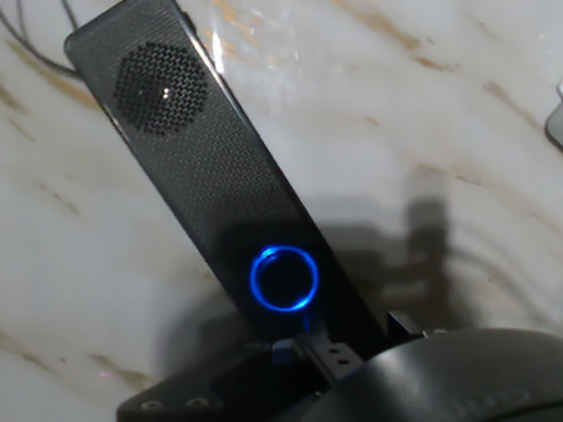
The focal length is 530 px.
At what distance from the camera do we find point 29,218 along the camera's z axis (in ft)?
1.046

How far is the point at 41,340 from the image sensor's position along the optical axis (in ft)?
1.076

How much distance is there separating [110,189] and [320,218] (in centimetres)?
13.0

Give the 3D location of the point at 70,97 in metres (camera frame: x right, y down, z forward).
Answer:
(-0.125, -0.067, 0.313)

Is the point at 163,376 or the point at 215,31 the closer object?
the point at 215,31

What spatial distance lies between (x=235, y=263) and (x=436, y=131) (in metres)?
0.153

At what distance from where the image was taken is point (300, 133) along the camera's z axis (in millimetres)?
326

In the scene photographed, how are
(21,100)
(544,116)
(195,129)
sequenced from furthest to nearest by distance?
1. (544,116)
2. (21,100)
3. (195,129)

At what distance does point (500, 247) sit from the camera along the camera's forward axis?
34.4cm

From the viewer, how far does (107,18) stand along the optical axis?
25.9 cm

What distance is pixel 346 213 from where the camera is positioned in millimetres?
334

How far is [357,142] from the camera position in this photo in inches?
12.95

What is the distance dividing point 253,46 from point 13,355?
24.2 centimetres

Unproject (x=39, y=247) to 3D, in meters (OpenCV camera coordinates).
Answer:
(-0.148, 0.023, 0.321)

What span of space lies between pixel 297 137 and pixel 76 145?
0.133 m

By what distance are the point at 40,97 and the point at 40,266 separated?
10.2 cm

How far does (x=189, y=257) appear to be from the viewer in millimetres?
329

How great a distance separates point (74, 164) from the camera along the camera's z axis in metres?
0.317

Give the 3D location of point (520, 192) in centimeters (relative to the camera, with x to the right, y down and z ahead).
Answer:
(15.1, -1.1, 34.1)

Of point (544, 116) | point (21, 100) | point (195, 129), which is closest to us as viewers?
point (195, 129)

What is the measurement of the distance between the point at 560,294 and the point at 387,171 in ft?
0.462

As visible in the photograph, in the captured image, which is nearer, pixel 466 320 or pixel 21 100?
pixel 21 100

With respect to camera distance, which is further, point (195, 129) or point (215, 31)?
point (215, 31)
